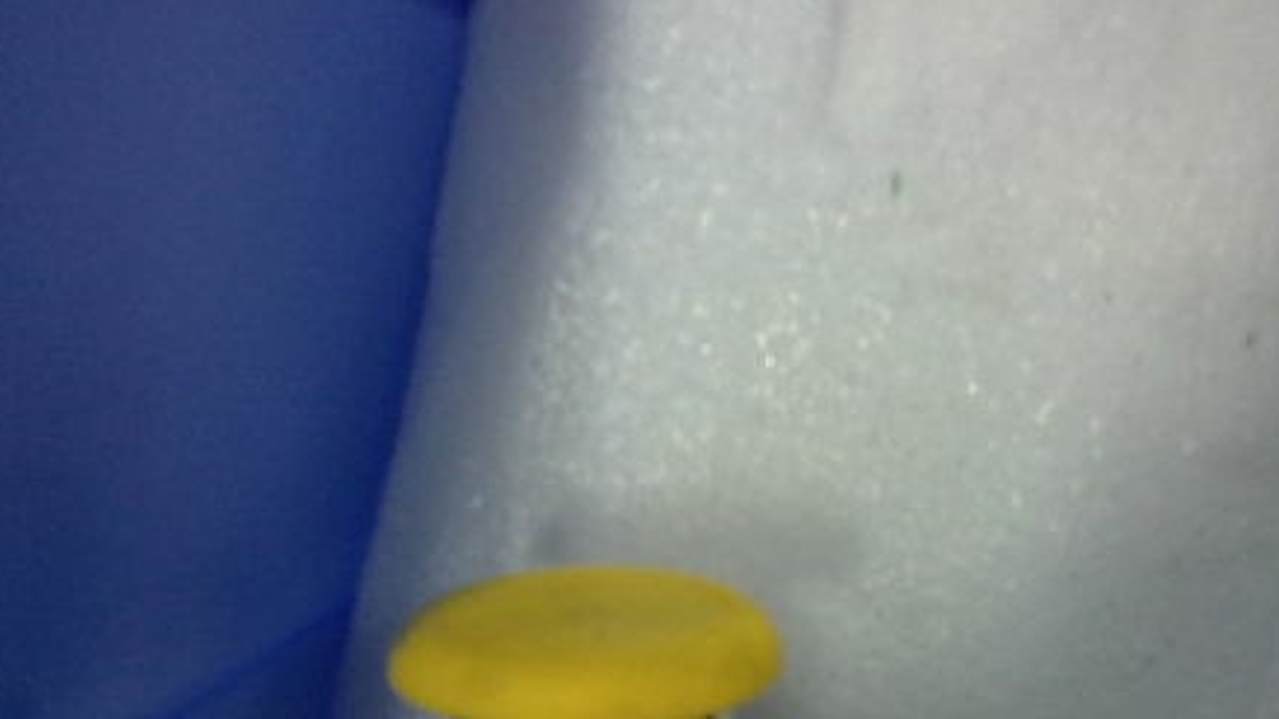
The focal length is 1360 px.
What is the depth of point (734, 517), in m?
0.156
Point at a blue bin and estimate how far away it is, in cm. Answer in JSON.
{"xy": [89, 98], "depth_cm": 9.7}
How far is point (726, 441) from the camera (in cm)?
15.4
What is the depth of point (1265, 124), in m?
0.138
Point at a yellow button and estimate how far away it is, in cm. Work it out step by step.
Location: (579, 661)
Edge pixels: (391, 663), (781, 663)
Size in pixels = 781 - 391 = 390 px
True size ~ 4.1 cm
Distance from the camera = focal length * true size / size in pixels = 1360 * 4.1 / 390 = 14.3 cm
